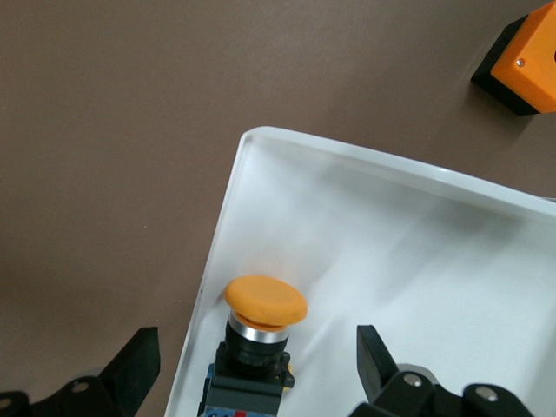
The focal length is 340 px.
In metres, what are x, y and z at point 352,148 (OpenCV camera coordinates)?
(0.026, -0.022, 0.119)

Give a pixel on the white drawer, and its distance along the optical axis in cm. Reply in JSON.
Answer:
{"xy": [417, 260], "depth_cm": 17.3}

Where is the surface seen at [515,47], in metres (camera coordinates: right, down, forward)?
(0.230, -0.159, 0.325)

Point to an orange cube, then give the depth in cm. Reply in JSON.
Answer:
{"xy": [525, 64], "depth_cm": 31.4}

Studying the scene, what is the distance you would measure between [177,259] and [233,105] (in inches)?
7.17

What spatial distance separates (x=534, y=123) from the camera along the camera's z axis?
1.267ft

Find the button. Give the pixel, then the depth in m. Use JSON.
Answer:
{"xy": [261, 327], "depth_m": 0.149}

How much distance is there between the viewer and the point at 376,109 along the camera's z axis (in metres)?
0.37

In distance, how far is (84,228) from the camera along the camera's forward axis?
36.9 cm

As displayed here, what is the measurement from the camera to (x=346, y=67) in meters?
0.36

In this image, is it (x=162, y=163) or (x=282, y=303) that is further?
(x=162, y=163)

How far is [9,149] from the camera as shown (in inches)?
13.76

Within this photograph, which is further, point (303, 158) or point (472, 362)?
point (472, 362)

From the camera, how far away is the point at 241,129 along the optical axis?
1.195ft

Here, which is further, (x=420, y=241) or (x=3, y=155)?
(x=3, y=155)

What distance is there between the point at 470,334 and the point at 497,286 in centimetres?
3.1

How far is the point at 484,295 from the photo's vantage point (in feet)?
0.59

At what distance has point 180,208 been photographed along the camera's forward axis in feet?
1.22

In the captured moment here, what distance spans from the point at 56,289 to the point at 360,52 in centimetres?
42.8

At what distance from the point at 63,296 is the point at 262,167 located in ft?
1.15
